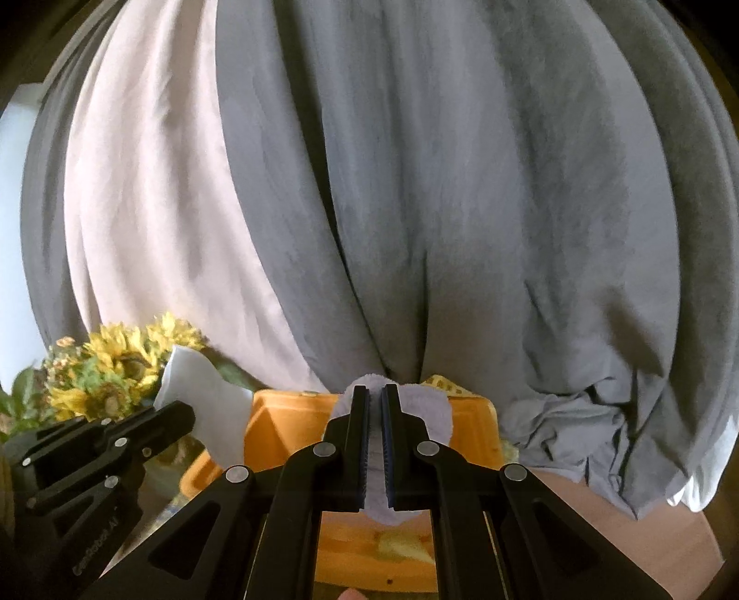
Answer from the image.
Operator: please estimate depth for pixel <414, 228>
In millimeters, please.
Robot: Maybe 283 mm.
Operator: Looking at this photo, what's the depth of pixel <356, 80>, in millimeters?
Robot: About 214 mm from the camera.
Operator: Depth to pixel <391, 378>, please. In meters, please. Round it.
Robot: Around 0.36 m.
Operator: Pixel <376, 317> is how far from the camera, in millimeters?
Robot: I'd say 321 mm.
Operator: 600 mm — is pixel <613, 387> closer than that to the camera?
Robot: Yes
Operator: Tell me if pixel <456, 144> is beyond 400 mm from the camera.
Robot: No
